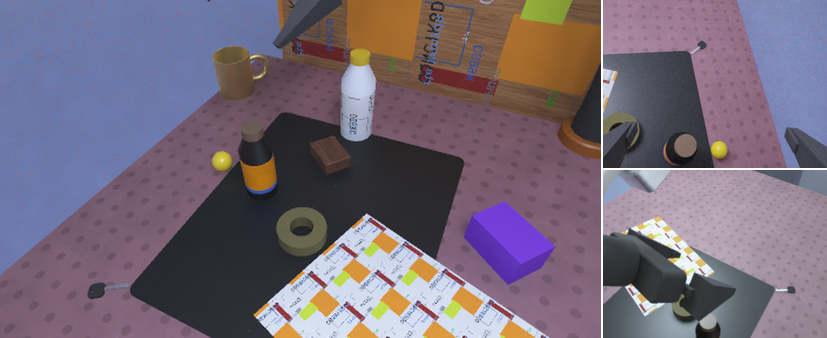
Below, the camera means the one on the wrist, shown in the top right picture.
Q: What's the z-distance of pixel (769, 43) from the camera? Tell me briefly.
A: From the lens, pixel (769, 43) is about 162.6 centimeters away.
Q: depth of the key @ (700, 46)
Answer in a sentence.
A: From where the picture was taken, the key @ (700, 46) is about 47.7 centimeters away.
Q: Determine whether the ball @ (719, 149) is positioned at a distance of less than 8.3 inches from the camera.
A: No.
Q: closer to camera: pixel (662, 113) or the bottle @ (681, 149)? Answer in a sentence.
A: Between the bottle @ (681, 149) and pixel (662, 113), the nearer to the camera turns out to be the bottle @ (681, 149).
